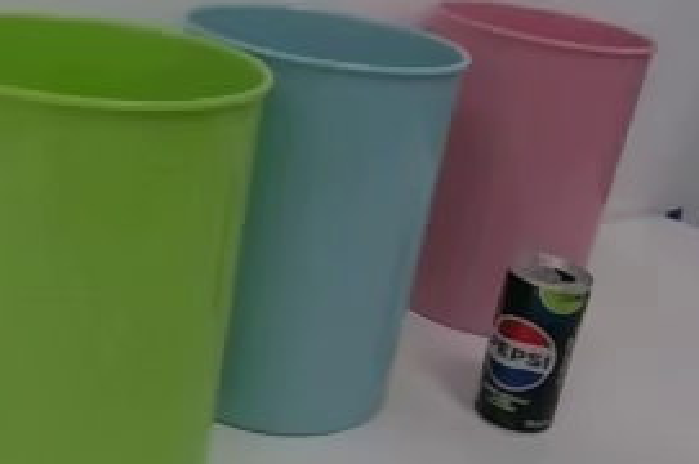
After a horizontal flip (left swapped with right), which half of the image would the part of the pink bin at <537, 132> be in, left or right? Left.
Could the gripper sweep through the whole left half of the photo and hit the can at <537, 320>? No.
